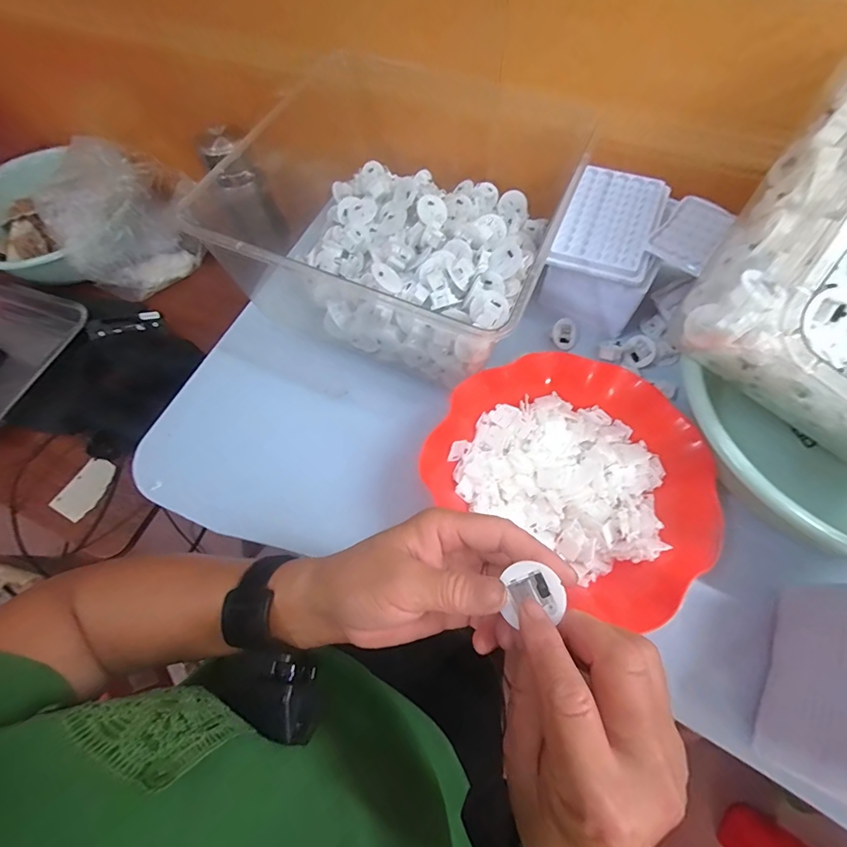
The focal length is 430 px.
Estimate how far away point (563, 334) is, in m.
0.460
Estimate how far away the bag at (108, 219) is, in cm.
68.4
